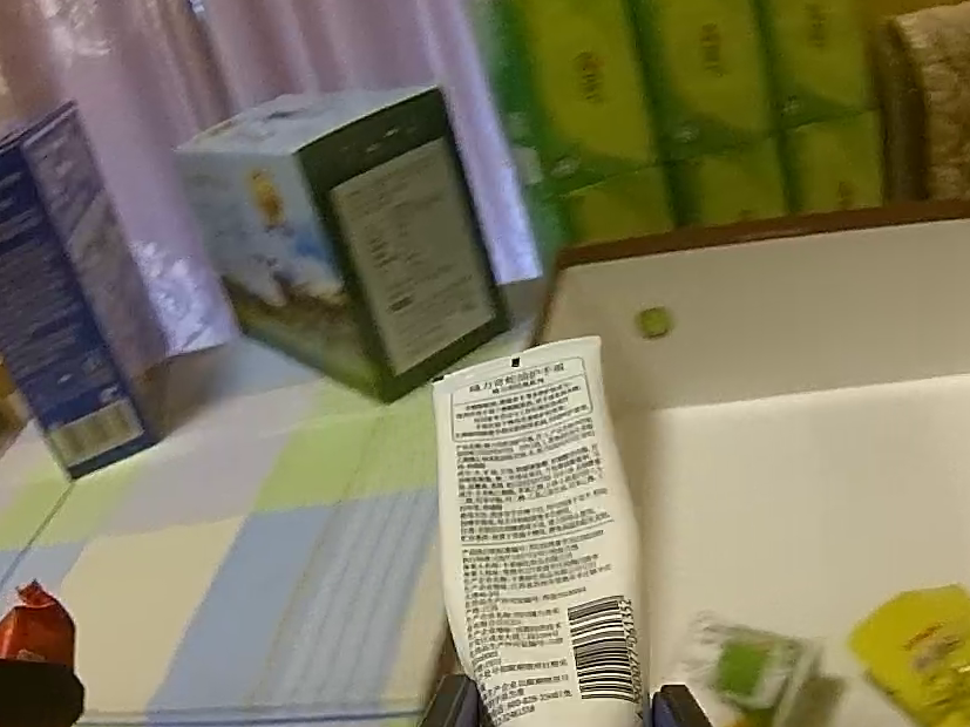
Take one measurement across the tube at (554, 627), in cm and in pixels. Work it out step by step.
True size ~ 3.2 cm
Edge pixels: (453, 638), (635, 620)
Size in pixels = sqrt((635 - 453)**2 + (638 - 620)**2) = 183 px
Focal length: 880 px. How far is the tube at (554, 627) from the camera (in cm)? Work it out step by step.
Depth = focal length * true size / size in pixels = 880 * 3.2 / 183 = 15.4 cm
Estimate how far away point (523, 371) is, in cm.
19.7
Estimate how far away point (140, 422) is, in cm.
66.4
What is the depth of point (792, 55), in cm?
51.4
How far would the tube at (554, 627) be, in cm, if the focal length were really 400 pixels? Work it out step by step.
Depth = focal length * true size / size in pixels = 400 * 3.2 / 183 = 7.0 cm
